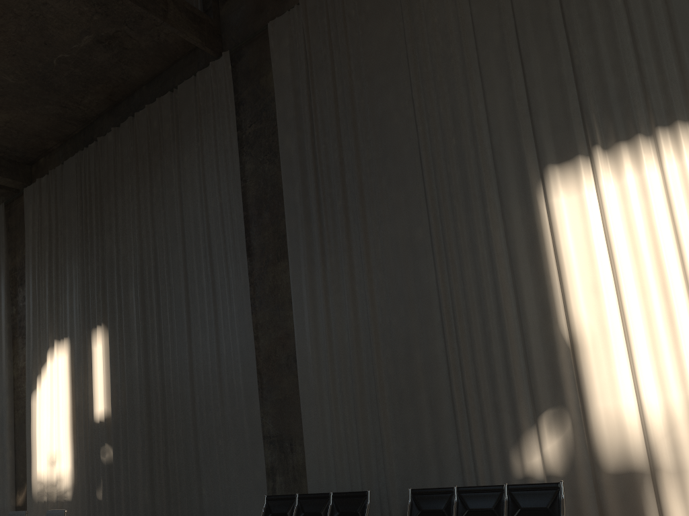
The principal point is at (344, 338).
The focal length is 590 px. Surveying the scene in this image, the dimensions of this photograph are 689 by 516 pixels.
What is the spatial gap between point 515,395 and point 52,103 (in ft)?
38.6

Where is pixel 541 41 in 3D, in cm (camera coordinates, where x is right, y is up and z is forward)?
(242, 365, 727)

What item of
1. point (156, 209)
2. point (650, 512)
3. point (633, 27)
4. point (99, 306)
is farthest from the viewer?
point (99, 306)

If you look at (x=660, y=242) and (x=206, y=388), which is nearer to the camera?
(x=660, y=242)

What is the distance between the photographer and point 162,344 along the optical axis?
11.3 m

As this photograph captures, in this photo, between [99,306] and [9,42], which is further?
[99,306]

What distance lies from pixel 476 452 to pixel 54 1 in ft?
33.2

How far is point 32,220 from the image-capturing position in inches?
581

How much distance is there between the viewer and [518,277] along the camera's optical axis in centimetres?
717

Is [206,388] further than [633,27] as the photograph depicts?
Yes

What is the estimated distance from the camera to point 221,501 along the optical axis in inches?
392

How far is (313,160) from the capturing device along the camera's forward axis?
366 inches

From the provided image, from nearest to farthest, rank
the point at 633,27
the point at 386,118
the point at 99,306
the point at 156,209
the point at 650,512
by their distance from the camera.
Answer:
1. the point at 650,512
2. the point at 633,27
3. the point at 386,118
4. the point at 156,209
5. the point at 99,306

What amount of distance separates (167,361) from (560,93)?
793 centimetres

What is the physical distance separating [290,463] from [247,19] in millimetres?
8011

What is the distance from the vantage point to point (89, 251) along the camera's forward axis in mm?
13045

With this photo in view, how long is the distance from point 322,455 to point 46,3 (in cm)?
899

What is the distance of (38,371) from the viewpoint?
548 inches

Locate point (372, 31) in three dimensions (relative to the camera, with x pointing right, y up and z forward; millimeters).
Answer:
(418, 4582, 8844)

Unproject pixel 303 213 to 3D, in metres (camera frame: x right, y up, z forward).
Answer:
(-0.65, 1.98, 9.37)

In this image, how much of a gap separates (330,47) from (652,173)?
5353 millimetres

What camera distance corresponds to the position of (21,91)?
40.6 feet

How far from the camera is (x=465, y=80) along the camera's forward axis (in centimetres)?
788
